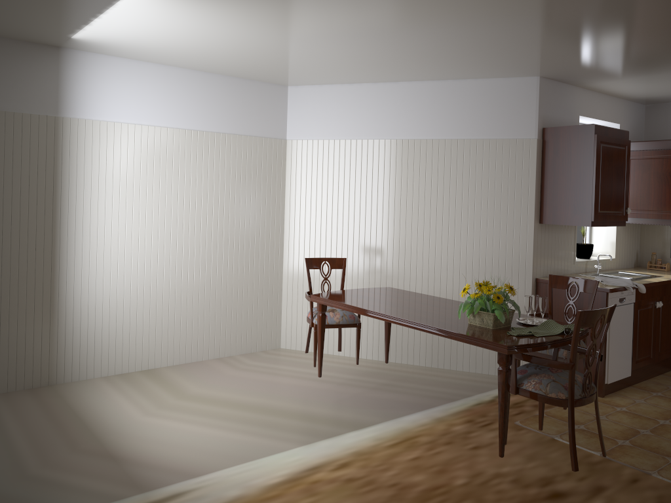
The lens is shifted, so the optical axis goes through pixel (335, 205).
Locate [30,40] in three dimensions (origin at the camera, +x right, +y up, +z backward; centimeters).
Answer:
(-211, 114, -402)

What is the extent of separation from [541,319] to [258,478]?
5.76ft

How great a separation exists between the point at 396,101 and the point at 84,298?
2985 mm

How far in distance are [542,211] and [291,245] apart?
2.23 metres

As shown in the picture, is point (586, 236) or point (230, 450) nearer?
point (230, 450)

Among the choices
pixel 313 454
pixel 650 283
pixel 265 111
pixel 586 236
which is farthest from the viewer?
pixel 586 236

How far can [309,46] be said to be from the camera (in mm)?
3964

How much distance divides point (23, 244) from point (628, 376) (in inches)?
183

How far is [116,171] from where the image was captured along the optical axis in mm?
4443

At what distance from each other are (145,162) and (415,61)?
223 centimetres

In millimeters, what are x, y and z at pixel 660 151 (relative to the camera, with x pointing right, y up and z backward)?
(2959, 487, -5268)

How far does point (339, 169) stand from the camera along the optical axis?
17.1ft

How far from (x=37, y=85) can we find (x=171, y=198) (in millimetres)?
1270

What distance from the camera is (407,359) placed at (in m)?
5.02

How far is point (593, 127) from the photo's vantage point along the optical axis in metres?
4.37

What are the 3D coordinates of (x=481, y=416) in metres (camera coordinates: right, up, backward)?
(0.98, -1.41, -3.86)

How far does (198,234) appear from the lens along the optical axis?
4.88 meters

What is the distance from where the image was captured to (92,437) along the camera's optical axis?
132 inches

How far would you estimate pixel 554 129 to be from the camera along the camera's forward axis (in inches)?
182

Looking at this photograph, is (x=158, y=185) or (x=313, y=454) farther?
(x=158, y=185)

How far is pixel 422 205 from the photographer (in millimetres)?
4975

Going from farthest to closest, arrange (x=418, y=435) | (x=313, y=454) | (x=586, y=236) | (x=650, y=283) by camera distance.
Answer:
(x=586, y=236) > (x=650, y=283) > (x=418, y=435) > (x=313, y=454)
